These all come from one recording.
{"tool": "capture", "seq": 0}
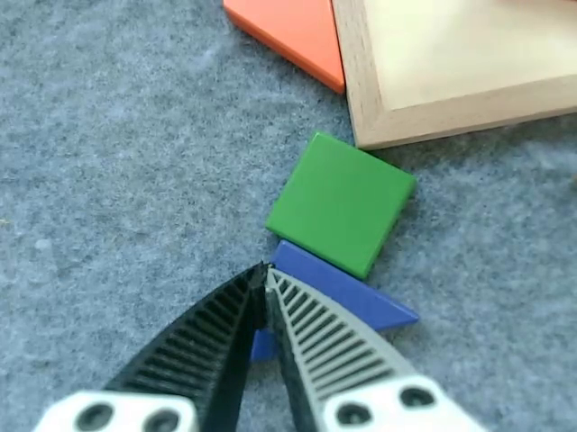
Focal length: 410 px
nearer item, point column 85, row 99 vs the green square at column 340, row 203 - The green square at column 340, row 203.
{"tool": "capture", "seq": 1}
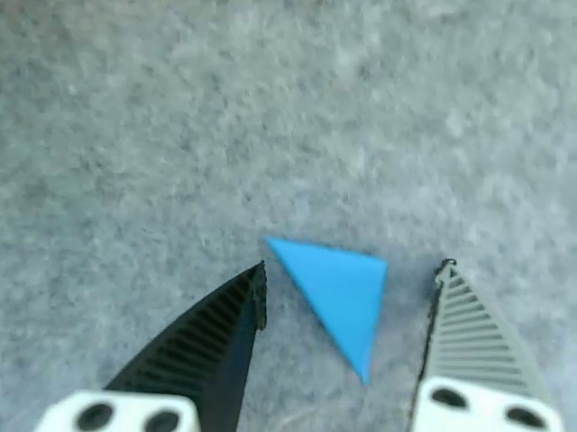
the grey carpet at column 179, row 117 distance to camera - 12.5 centimetres.
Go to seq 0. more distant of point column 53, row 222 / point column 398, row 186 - Point column 53, row 222.
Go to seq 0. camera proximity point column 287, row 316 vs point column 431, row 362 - Point column 287, row 316.
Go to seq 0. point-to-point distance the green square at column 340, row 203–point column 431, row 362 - 5.7 centimetres.
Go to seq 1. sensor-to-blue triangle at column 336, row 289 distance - 11.2 centimetres.
